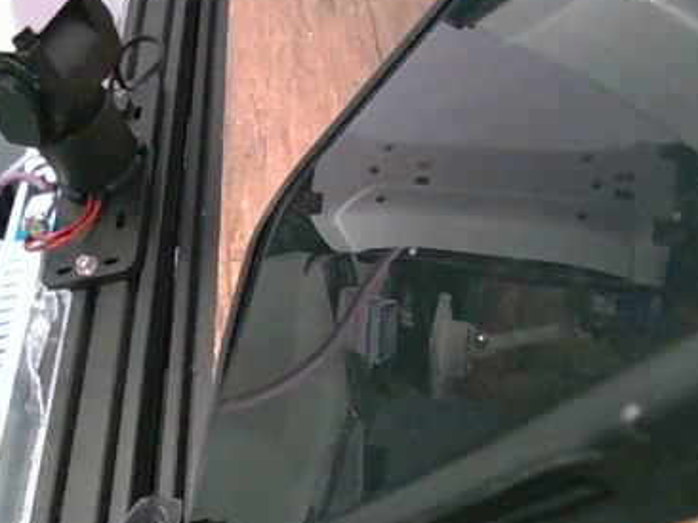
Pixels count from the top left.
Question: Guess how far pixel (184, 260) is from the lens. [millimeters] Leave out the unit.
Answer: 474

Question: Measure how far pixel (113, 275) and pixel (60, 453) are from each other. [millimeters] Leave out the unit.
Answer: 119

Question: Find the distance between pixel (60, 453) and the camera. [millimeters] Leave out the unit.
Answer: 402

